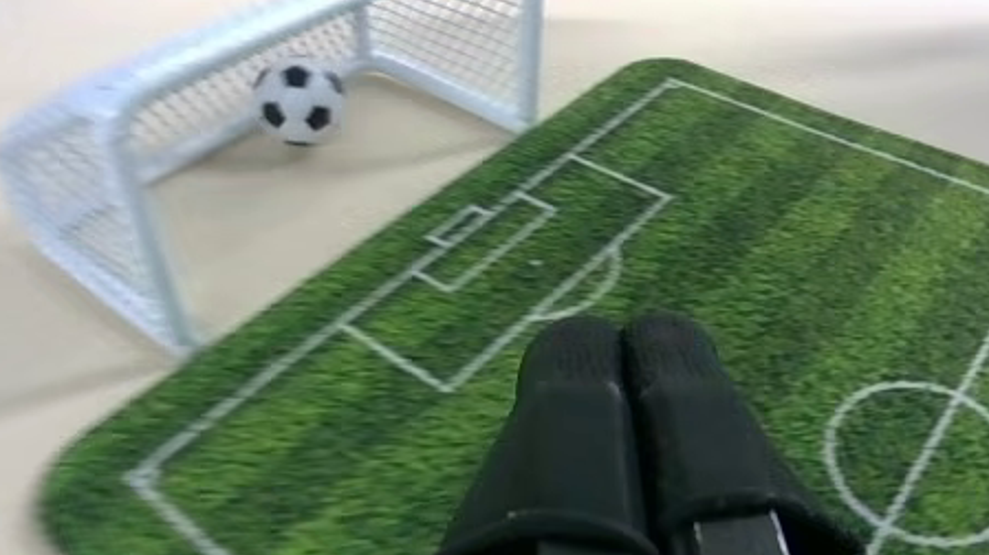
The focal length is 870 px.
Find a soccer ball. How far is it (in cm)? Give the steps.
Pixel: (300, 104)
Edges: (254, 101), (344, 101)
Span in pixels = 344 - 254 = 90 px
Real span ~ 2.2 cm
Depth = focal length * real span / span in pixels = 870 * 2.2 / 90 = 21.3 cm
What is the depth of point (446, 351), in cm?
16.9
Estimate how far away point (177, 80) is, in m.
0.151
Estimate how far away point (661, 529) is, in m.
0.066
